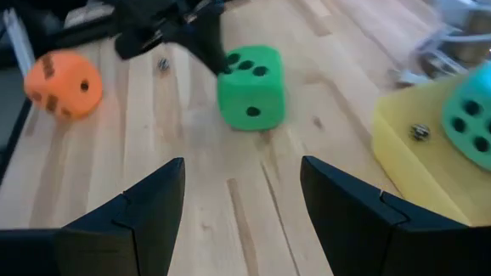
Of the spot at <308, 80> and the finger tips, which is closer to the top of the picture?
the spot at <308, 80>
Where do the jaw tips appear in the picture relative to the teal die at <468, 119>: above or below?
below
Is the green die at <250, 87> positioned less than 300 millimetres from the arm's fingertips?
yes
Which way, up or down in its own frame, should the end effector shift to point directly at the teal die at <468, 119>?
down
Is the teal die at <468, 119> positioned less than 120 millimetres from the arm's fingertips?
no
